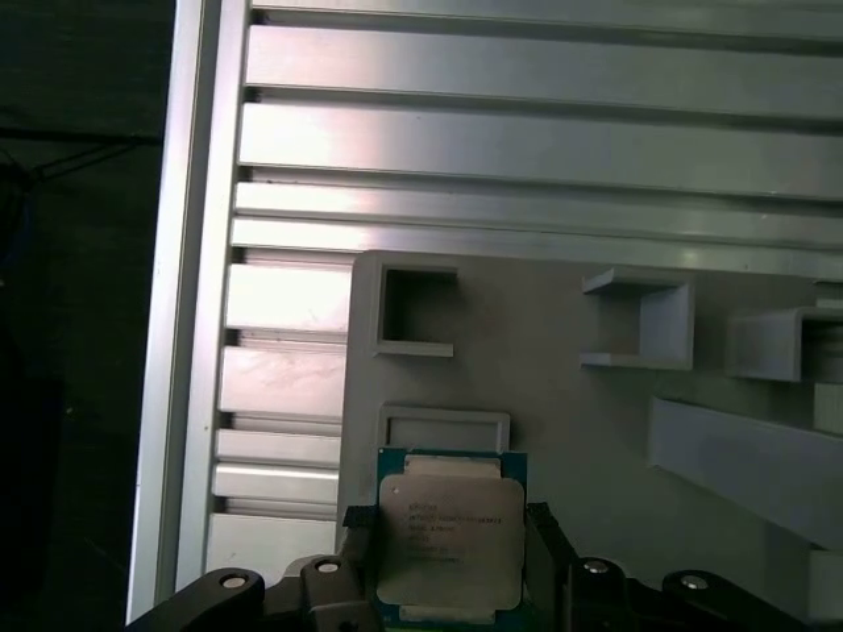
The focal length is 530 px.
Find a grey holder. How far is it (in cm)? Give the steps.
Pixel: (660, 296)
Opposite edges: (636, 368), (639, 272)
Apparent size = √((639 - 636)² + (368 - 272)²) = 96 px
Actual size ≈ 3.8 cm
Distance = focal length · actual size / apparent size = 530 · 3.8 / 96 = 21.0 cm
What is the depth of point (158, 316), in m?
0.251
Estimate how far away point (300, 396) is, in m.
0.250
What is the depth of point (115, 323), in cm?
112.0
